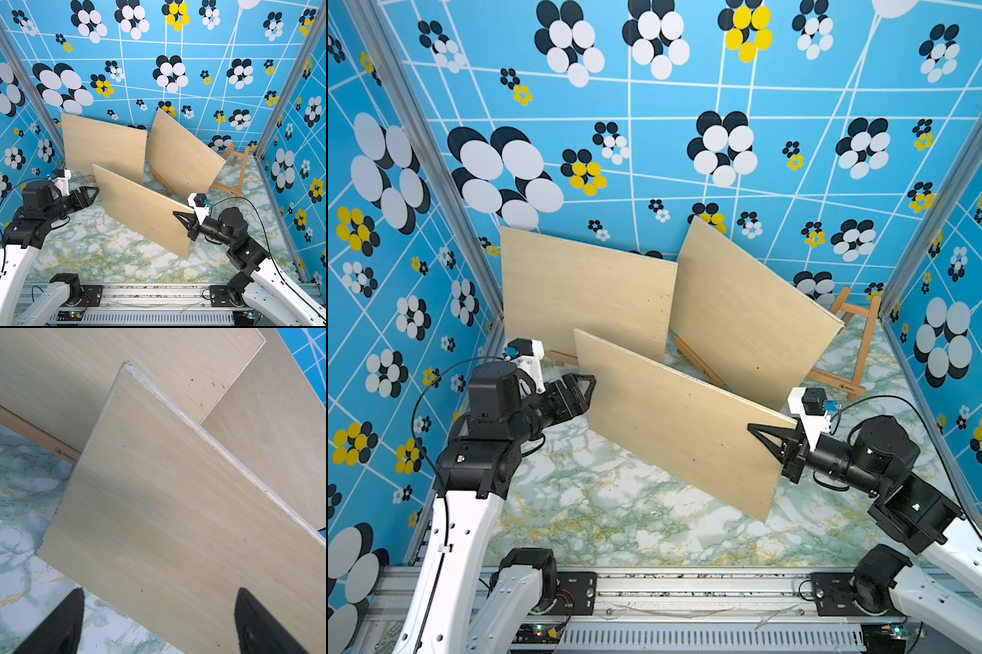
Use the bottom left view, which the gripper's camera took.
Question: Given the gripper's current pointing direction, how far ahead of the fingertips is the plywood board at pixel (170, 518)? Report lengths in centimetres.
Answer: 9.6 cm

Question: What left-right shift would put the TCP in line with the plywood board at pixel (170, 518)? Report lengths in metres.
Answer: 0.014 m to the right

